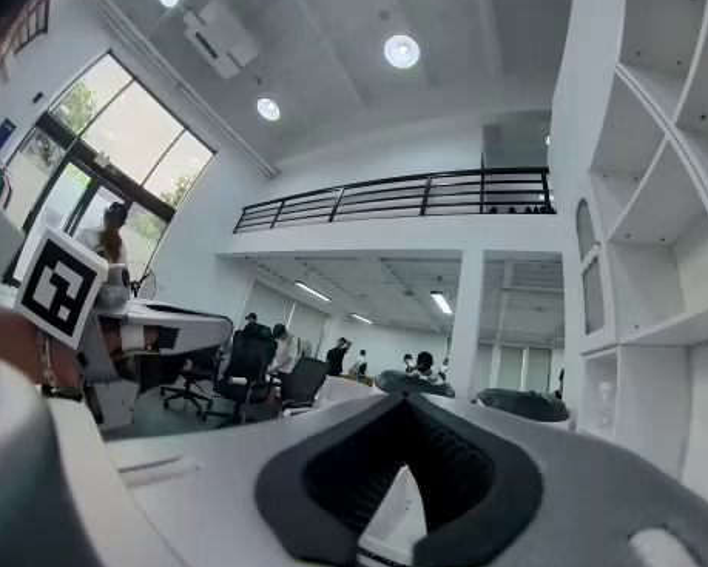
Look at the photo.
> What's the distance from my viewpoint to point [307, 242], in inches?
133.3 inches
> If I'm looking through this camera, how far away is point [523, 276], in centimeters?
260.5 centimeters
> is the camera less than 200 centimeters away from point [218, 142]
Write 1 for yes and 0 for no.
0
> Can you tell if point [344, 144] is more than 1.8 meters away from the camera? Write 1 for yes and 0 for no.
1
